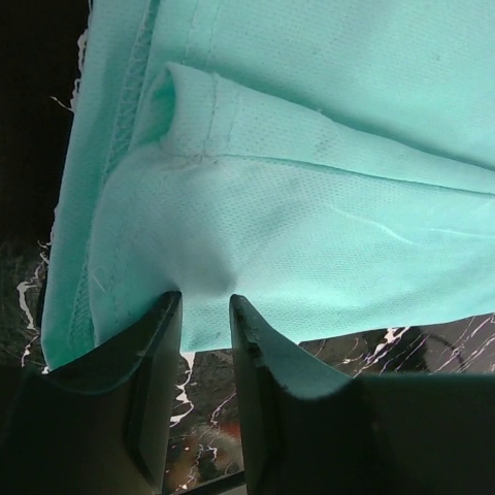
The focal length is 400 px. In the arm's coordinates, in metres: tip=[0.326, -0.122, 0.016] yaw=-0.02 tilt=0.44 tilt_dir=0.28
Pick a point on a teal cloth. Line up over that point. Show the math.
Teal cloth: at (317, 159)
Going straight down, the gripper lands at: (199, 297)
Offset right in the image ~ 0.040 m
Offset up in the image ~ 0.050 m
Image right, in the arm's axes = (cos(yaw), sin(yaw)) = (cos(-0.02), sin(-0.02)) = (1.000, -0.020)
Image up, in the arm's axes = (-sin(yaw), cos(yaw)) = (0.020, 1.000)
Move = offset right * image right + offset up * image up = 0.040 * (1.000, -0.020) + 0.050 * (0.020, 1.000) = (0.041, 0.049) m
New position = tip + move = (0.326, -0.122) + (0.041, 0.049) = (0.367, -0.073) m
Length of the move = sqrt(0.041**2 + 0.049**2) = 0.064 m
Lined up to begin with (within 0.02 m)? 0.064 >= 0.02, so no
